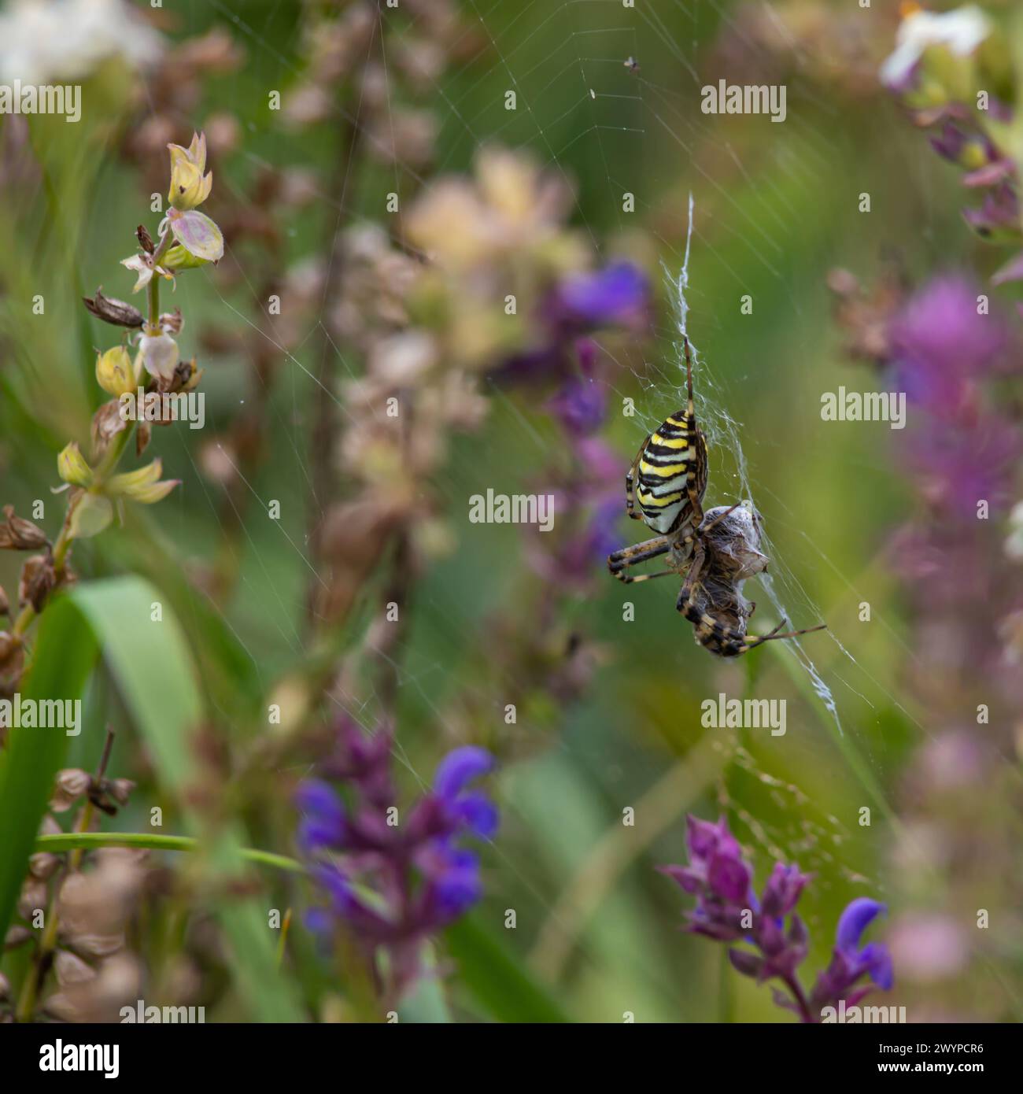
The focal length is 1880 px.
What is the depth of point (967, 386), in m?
0.20
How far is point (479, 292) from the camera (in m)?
0.17
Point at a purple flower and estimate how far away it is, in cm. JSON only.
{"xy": [392, 852], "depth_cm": 15.4}
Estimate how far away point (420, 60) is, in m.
0.21
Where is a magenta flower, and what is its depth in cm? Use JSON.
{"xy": [773, 923], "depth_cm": 15.2}
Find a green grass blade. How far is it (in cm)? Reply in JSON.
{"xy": [498, 976], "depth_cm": 17.1}
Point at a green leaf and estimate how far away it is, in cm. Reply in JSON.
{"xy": [170, 744], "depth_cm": 14.9}
